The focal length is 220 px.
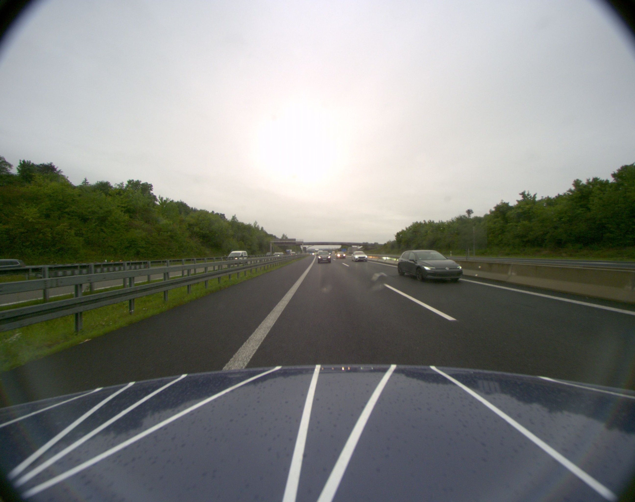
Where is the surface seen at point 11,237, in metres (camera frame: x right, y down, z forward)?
(-33.80, -1.72, 24.51)

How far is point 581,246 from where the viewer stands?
2864 centimetres

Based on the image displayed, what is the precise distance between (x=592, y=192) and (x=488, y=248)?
1465 cm

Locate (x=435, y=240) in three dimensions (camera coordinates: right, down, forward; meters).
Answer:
(32.13, -3.65, 61.21)

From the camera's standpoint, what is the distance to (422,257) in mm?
12669

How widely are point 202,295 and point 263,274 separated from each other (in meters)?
8.51

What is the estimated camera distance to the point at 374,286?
10095 mm

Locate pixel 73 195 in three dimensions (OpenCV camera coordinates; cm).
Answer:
(-3576, -846, 3250)

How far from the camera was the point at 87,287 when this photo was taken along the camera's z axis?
4.81 metres

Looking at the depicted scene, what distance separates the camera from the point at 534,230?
34.0 meters

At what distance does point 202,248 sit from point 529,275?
55.9 metres

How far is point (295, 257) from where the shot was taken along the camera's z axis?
140 ft

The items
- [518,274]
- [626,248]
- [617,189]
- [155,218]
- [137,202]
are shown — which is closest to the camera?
[518,274]

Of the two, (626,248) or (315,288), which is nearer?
(315,288)

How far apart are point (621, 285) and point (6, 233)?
148 ft

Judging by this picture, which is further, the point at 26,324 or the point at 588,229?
the point at 588,229

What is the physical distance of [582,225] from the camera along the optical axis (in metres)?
28.7

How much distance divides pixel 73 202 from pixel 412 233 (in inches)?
3208

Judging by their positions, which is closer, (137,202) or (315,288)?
(315,288)

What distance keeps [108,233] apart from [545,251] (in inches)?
2549

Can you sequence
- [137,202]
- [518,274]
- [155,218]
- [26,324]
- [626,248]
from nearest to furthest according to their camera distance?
[26,324] < [518,274] < [626,248] < [137,202] < [155,218]

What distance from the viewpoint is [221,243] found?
6179cm

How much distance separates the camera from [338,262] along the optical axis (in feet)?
94.9
